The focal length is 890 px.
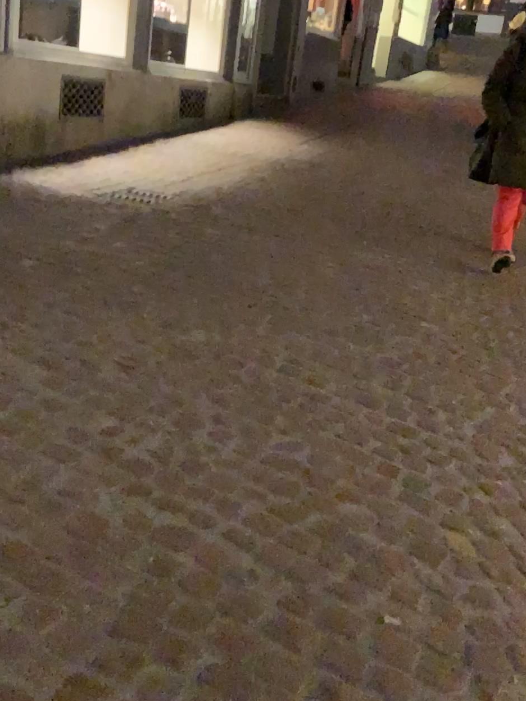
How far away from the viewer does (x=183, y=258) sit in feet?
14.9

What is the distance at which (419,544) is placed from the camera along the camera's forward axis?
238 centimetres

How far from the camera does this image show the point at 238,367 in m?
3.30

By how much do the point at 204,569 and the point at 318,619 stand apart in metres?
0.29

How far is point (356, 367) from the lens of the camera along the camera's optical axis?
3523 mm

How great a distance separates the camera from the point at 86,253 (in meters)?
4.34

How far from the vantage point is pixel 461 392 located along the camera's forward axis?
3.48m

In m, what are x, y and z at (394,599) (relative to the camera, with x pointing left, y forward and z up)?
(-0.31, 2.13, -0.58)

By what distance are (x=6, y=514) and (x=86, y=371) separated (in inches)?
37.2

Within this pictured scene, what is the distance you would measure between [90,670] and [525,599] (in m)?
1.11

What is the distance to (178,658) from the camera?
1797mm

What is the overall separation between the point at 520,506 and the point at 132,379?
131 cm

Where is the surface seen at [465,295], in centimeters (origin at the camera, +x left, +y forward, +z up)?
(-110, 484, 30)

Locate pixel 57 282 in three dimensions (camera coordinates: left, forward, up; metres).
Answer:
(0.90, 3.85, 0.29)

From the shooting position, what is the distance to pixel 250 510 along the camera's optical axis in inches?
93.9

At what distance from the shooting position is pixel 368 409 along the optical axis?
10.4 feet
